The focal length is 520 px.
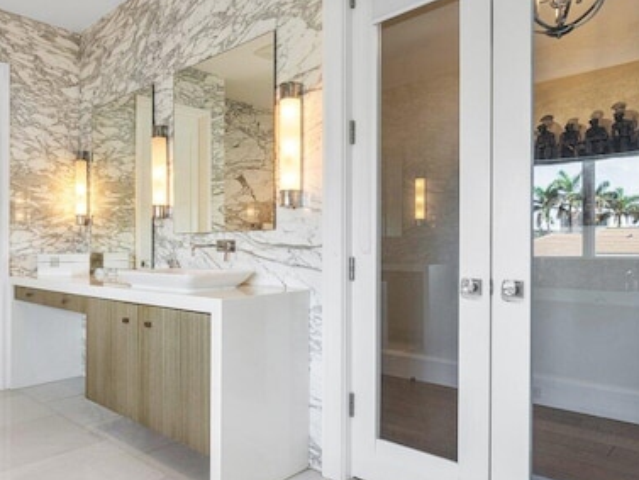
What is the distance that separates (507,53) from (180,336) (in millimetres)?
1759

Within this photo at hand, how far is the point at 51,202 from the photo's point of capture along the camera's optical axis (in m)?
4.05

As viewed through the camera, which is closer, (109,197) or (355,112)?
(355,112)

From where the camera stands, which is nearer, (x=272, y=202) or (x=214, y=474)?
(x=214, y=474)

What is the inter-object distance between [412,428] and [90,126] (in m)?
3.44

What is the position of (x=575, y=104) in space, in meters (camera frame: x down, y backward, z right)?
(-0.48, -2.01, 0.89)

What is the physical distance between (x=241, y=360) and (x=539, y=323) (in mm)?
1178

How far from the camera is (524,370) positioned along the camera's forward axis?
80.1 inches

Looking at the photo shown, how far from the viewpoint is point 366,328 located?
2447 mm

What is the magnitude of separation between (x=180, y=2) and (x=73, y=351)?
9.44 ft

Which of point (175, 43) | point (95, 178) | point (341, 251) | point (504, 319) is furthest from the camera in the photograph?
point (95, 178)

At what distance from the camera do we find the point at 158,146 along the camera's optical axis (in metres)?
3.43

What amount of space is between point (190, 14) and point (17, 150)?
1.79m

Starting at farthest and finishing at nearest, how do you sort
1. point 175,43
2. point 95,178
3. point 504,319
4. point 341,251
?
point 95,178, point 175,43, point 341,251, point 504,319

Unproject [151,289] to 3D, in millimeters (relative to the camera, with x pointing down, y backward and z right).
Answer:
(254, -2569, -866)

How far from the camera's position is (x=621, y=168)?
1.91 metres

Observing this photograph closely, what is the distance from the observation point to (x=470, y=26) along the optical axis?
2.22m

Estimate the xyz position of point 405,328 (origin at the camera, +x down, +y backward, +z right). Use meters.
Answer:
(0.40, -2.38, 0.38)

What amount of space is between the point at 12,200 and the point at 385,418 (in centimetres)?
322

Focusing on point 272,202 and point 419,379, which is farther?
point 272,202

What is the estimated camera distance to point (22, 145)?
3.87 meters

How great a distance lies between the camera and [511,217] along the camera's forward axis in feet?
6.85

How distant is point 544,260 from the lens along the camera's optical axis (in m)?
2.04
